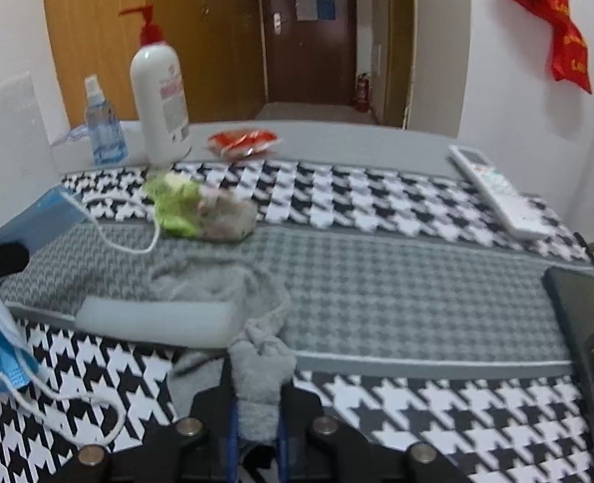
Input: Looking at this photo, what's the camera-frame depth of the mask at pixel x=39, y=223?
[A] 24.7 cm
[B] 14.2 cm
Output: B
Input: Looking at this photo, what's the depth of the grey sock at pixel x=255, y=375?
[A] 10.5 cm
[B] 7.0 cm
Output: A
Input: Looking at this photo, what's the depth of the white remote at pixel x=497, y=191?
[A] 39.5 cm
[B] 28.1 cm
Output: B
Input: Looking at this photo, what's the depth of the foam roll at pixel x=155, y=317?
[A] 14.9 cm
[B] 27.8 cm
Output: A
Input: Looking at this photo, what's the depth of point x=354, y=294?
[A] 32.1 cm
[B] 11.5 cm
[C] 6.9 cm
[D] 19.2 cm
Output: D
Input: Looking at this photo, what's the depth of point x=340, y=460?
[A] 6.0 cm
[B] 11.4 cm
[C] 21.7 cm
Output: A
